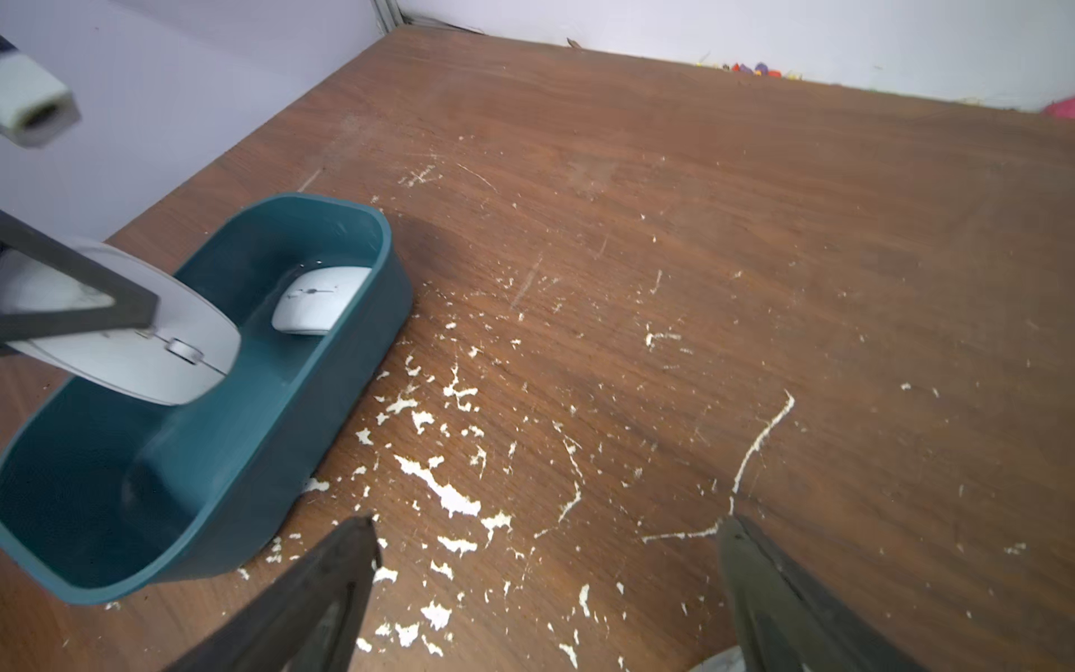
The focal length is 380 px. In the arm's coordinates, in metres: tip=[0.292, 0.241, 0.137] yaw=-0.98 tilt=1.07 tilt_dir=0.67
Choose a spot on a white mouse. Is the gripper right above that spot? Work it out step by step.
White mouse: pixel (322, 290)
Going straight down, the gripper lands at: (575, 577)
Gap right in the image ≈ -0.182 m
Gap up in the image ≈ 0.175 m
Image right, in the arm's axes = (cos(yaw), sin(yaw)) = (cos(-0.98), sin(-0.98)) = (0.557, -0.830)
Image up, in the arm's axes = (-sin(yaw), cos(yaw)) = (0.830, 0.557)
Move = gap right × image right + gap up × image up = -0.182 × (0.557, -0.830) + 0.175 × (0.830, 0.557) = (0.044, 0.249) m
Goal = tip + move = (0.292, 0.241) + (0.044, 0.249) = (0.336, 0.490) m
Distance to move = √(0.044² + 0.249²) = 0.253 m
Lined up (within 0.02 m)? 0.253 ≥ 0.02, so no
